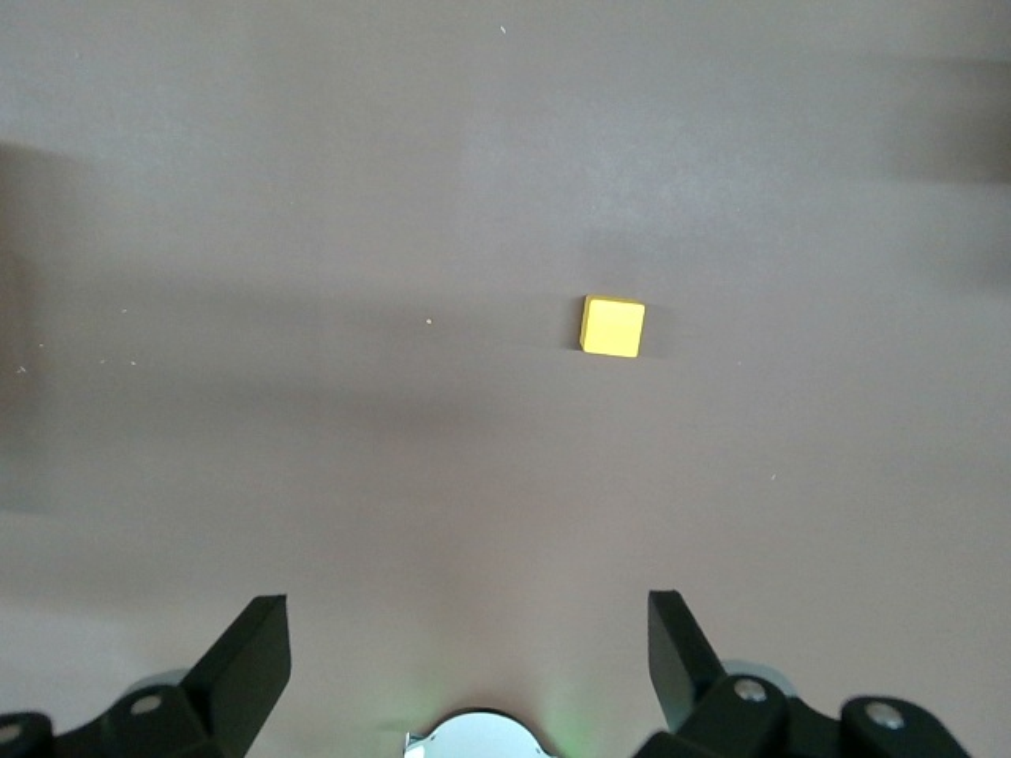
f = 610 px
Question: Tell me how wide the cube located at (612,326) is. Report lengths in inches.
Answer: Around 2.3 inches across.

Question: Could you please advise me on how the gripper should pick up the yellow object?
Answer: Please line the fingers up with two opposite flat sides, then close them gently and lift straight up.

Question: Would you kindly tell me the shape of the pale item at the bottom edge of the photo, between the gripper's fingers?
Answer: The part of it that can be seen has a rounded, dome-like outline.

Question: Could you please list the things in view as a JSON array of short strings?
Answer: ["yellow block", "black gripper fingers", "pale rounded part at the bottom edge", "grey surface", "small white specks"]

